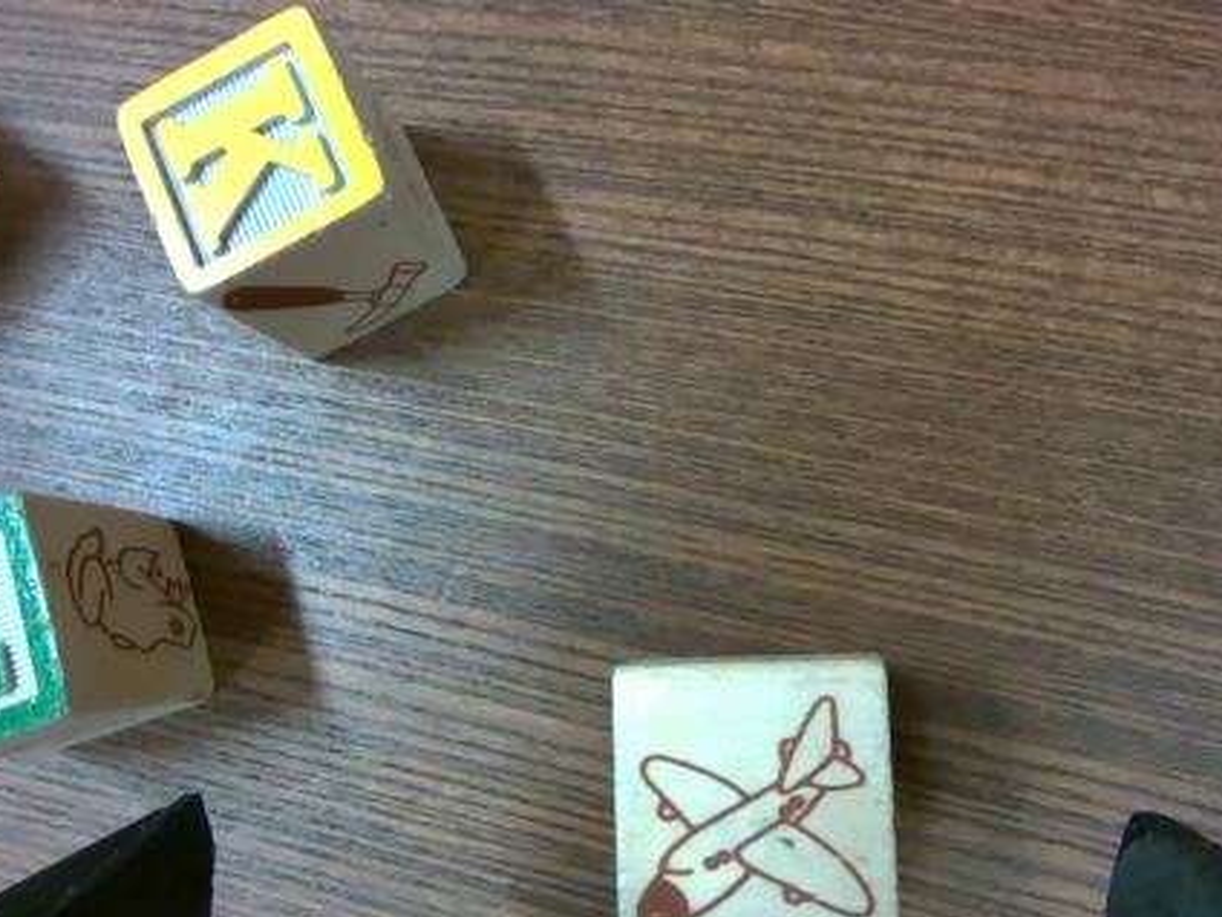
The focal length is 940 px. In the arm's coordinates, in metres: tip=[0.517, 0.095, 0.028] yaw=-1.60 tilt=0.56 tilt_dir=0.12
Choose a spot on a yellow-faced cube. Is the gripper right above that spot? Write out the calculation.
Yellow-faced cube: at (289, 200)
Going straight down, the gripper lands at: (666, 846)
Error right in the picture ~ -0.047 m
Error up in the picture ~ 0.077 m
Picture right, in the arm's axes = (cos(yaw), sin(yaw)) = (cos(-1.60), sin(-1.60)) = (-0.029, -1.000)
Picture up, in the arm's axes = (-sin(yaw), cos(yaw)) = (1.000, -0.029)
Move = error right * picture right + error up * picture up = -0.047 * (-0.029, -1.000) + 0.077 * (1.000, -0.029) = (0.078, 0.045) m
Goal = tip + move = (0.517, 0.095) + (0.078, 0.045) = (0.595, 0.140) m
Distance to move = sqrt(0.078**2 + 0.045**2) = 0.090 m
Lined up (within 0.02 m)? 0.090 >= 0.02, so no
